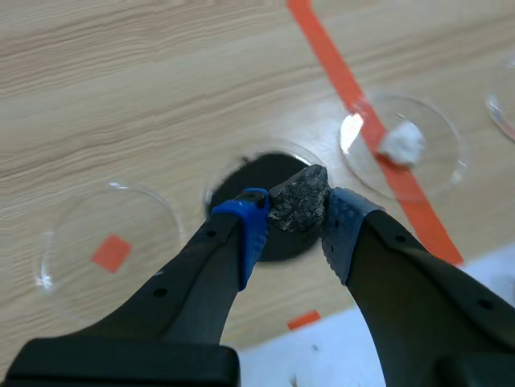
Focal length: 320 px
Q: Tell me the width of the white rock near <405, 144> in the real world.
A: 2.8 cm
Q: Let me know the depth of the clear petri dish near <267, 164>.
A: 22.4 cm
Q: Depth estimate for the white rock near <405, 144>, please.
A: 21.9 cm
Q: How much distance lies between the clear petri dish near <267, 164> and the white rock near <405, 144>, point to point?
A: 9.7 cm
